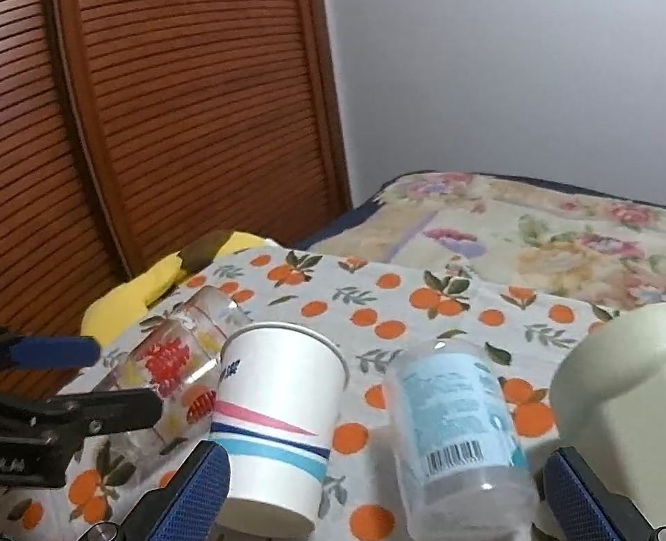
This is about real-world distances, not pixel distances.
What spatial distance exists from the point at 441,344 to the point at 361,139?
2233 mm

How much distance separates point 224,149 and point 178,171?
0.139m

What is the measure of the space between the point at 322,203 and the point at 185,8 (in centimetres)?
70.1

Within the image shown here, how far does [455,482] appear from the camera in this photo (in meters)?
0.129

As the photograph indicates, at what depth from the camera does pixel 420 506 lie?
133 mm

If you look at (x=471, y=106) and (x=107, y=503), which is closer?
(x=107, y=503)

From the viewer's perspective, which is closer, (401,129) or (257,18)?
(257,18)

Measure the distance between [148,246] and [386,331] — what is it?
0.634 metres

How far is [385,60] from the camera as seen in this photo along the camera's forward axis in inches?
77.84

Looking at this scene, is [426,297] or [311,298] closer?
[426,297]

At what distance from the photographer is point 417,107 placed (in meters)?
2.025

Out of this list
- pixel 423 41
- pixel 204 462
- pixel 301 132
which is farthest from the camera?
pixel 423 41

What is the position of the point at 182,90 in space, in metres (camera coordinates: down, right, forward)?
(-0.376, -0.316, 0.785)

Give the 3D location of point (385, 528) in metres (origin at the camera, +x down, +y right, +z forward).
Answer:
(0.116, 0.021, 0.165)

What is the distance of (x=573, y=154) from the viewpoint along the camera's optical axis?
171.3 centimetres

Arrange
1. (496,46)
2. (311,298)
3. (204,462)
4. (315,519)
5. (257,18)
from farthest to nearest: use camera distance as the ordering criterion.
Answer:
(496,46)
(257,18)
(311,298)
(315,519)
(204,462)

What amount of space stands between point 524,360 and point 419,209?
0.879 meters

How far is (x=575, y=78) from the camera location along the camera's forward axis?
153.6 centimetres

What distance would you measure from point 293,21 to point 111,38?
0.559m

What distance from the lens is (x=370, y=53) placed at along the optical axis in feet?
6.540

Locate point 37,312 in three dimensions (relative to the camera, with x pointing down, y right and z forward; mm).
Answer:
(51, -525, 614)

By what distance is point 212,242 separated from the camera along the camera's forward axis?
2.037 ft

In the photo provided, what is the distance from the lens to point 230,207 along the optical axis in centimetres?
95.3
